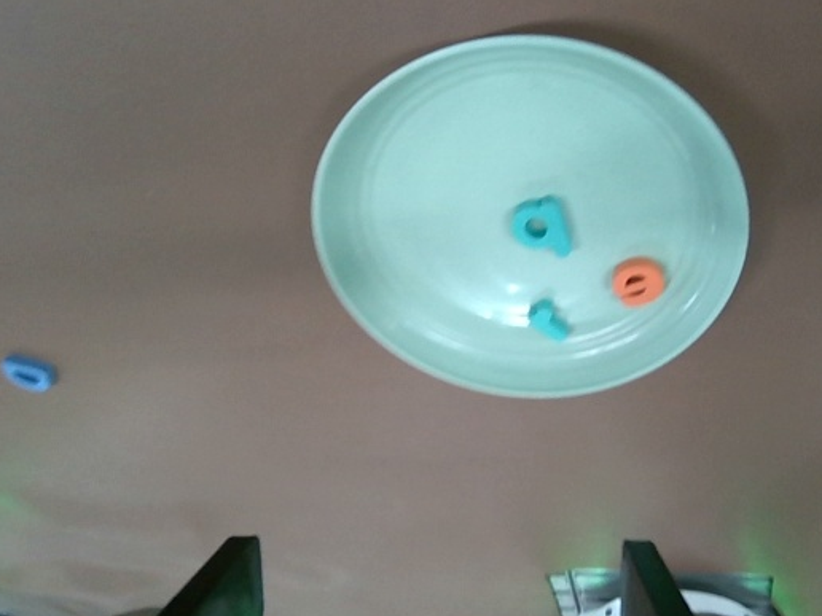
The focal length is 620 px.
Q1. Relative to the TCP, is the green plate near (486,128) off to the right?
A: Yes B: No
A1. A

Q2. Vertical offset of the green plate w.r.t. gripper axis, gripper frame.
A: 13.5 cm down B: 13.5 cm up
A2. B

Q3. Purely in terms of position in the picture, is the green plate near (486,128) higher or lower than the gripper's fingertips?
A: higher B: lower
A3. A

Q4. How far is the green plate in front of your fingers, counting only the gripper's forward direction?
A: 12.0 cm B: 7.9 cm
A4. A

